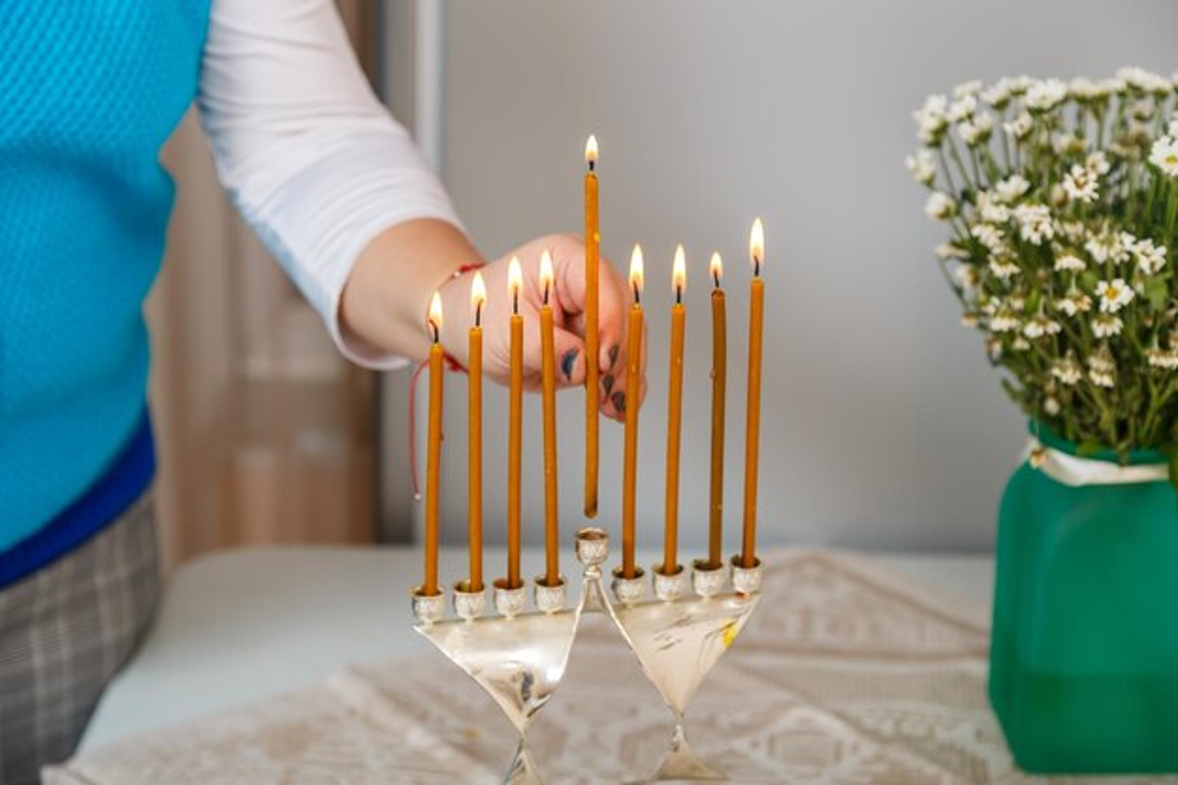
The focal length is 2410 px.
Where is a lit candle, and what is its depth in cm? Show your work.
Location: (589, 332)
Opposite edges: (589, 516), (593, 136)
Size in the image = √((593 - 589)² + (516 - 136)²) = 380 px
True size ≈ 17.5 cm
Distance = focal length × true size / size in the image = 2410 × 17.5 / 380 = 111.0 cm
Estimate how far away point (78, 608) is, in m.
1.422
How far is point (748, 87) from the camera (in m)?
1.644
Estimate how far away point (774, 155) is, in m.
1.653
